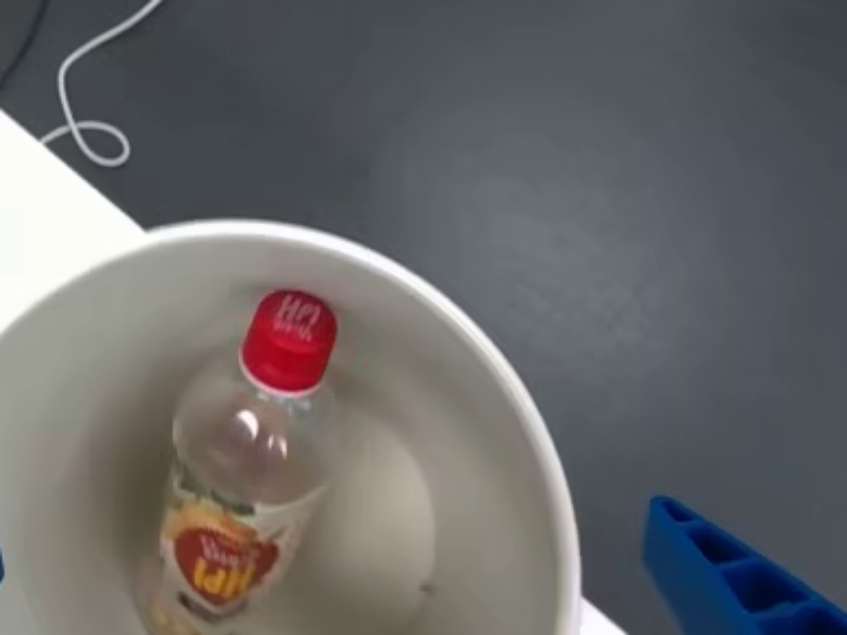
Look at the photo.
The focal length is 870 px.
The red cap at <285, 342> is roughly 1.3 inches across.
Seen from the camera, the red cap at <285, 342> lies at a depth of 12.5 inches.
The image puts the plastic bottle at <252, 447> at a depth of 13.3 inches.
